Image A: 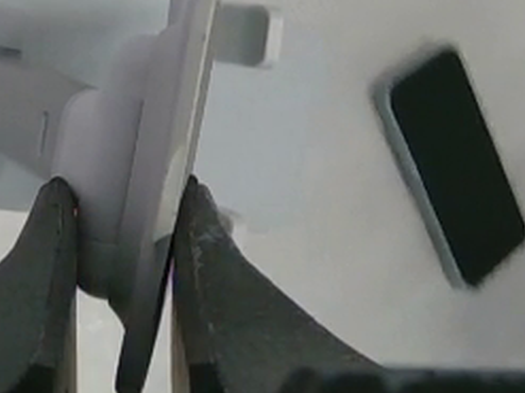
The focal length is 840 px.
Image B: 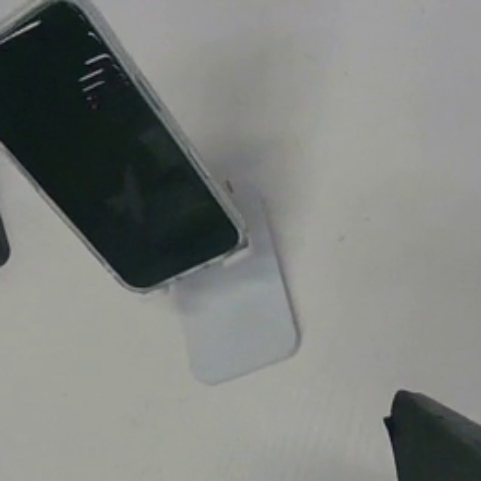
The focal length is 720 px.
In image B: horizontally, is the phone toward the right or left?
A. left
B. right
A
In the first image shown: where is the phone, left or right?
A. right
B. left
A
